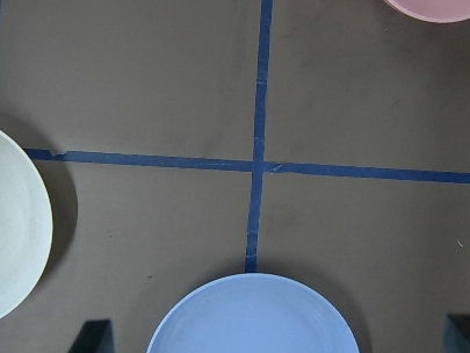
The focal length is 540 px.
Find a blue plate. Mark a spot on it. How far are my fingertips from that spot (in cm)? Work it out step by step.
Where the fingertips would meet: pixel (274, 329), depth ≈ 16.0 cm
Blue plate: pixel (253, 343), depth ≈ 50.9 cm
Forward = object depth − fingertip depth = 50.9 − 16.0 = 34.9 cm
Right of the fingertips ≈ 0.6 cm
Down from the fingertips ≈ 13.9 cm
Distance = √(forward² + right² + down²) = √(34.9² + 0.6² + 13.9²) = 37.6 cm
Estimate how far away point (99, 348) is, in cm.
13.1
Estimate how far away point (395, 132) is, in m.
0.501
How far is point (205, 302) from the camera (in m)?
0.498
